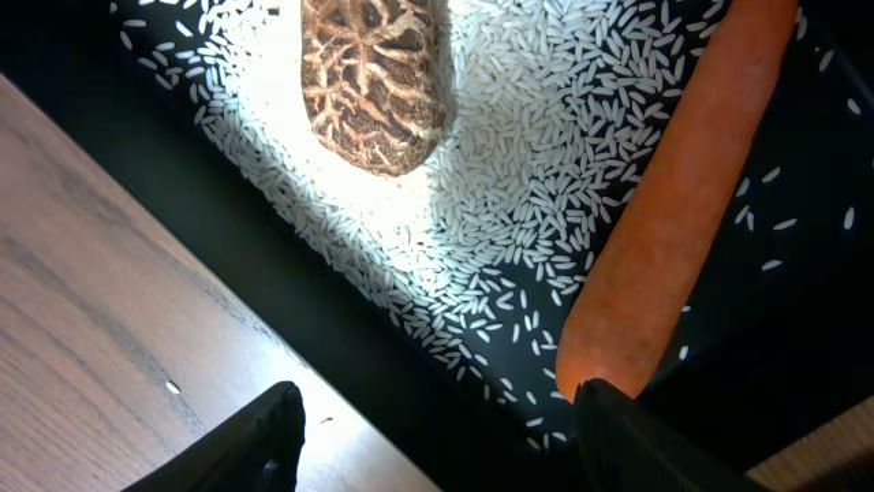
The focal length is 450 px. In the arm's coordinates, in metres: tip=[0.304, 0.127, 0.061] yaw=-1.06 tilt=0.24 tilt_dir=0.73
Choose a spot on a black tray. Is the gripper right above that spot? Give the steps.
Black tray: at (779, 366)
Spot straight below the gripper: (448, 297)
Gap right in the picture ≈ 0.107 m
Gap up in the picture ≈ -0.013 m
Picture right, in the arm's axes = (cos(yaw), sin(yaw)) = (cos(-1.06), sin(-1.06)) = (0.489, -0.872)
Picture up, in the arm's axes = (-sin(yaw), cos(yaw)) = (0.872, 0.489)
Move = gap right * picture right + gap up * picture up = 0.107 * (0.489, -0.872) + (-0.013) * (0.872, 0.489) = (0.041, -0.100) m
Target = tip + move = (0.304, 0.127) + (0.041, -0.100) = (0.345, 0.027) m
Distance to move = sqrt(0.041^2 + (-0.100)^2) = 0.108 m
Lined up (within 0.02 m)? 0.108 >= 0.02, so no
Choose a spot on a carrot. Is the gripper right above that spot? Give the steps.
Carrot: at (626, 309)
Spot straight below the gripper: (448, 297)
Gap right in the picture ≈ 0.055 m
Gap up in the picture ≈ 0.007 m, ignoring height (the point only appears below the landing spot because of the viewpoint)
Picture right, in the arm's axes = (cos(yaw), sin(yaw)) = (cos(-1.06), sin(-1.06)) = (0.489, -0.872)
Picture up, in the arm's axes = (-sin(yaw), cos(yaw)) = (0.872, 0.489)
Move = gap right * picture right + gap up * picture up = 0.055 * (0.489, -0.872) + 0.007 * (0.872, 0.489) = (0.033, -0.045) m
Target = tip + move = (0.304, 0.127) + (0.033, -0.045) = (0.337, 0.082) m
Distance to move = sqrt(0.033^2 + (-0.045)^2) = 0.056 m
Lined up (within 0.02 m)? 0.056 >= 0.02, so no
